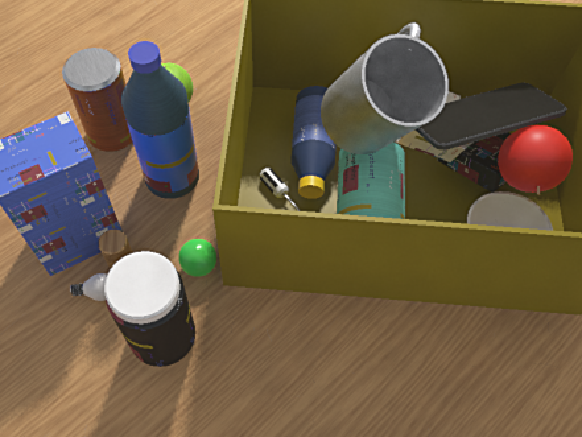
Input: Guess how far the bottle at column 160, row 124 is from the lens.
Output: 64.1 cm.
Input: In this image, which is closer: the spot at pixel column 127, row 310 or the screwdriver at column 276, row 185?
Output: The spot at pixel column 127, row 310.
Input: Depth check: is the spot at pixel column 260, row 91 in front of the ball at column 197, row 258 from the camera's point of view?
Output: No.
